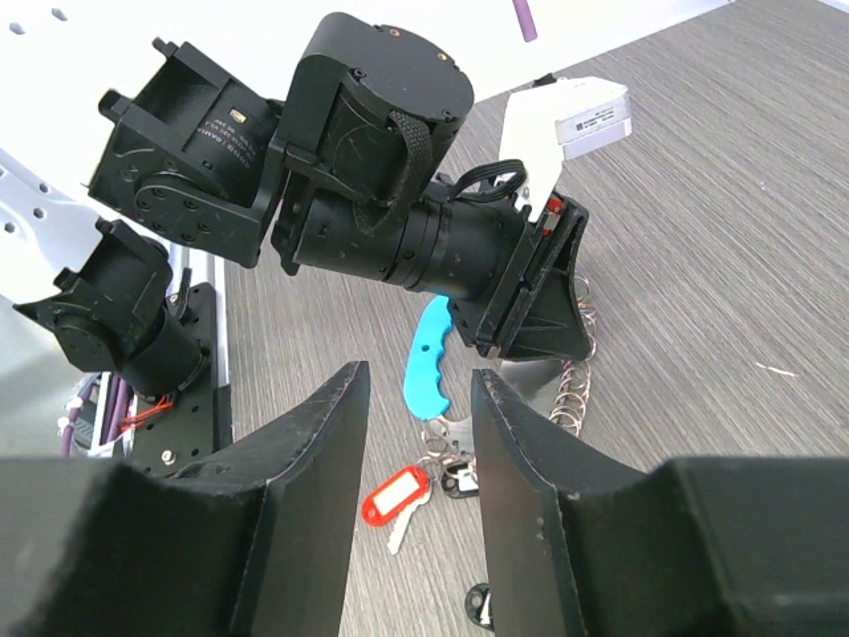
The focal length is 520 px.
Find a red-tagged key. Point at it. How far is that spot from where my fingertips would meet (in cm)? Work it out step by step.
Where the fingertips would meet: at (416, 380), depth ≈ 14.9 cm
Red-tagged key: at (407, 485), depth ≈ 34.1 cm
Ahead = object depth - fingertip depth = 34.1 - 14.9 = 19.2 cm
Right of the fingertips ≈ -0.9 cm
Down from the fingertips ≈ 9.2 cm
Straight-line distance = √(ahead² + right² + down²) = √(19.2² + (-0.9)² + 9.2²) = 21.3 cm
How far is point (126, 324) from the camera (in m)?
0.349
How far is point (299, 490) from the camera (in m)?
0.071
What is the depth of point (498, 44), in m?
0.631
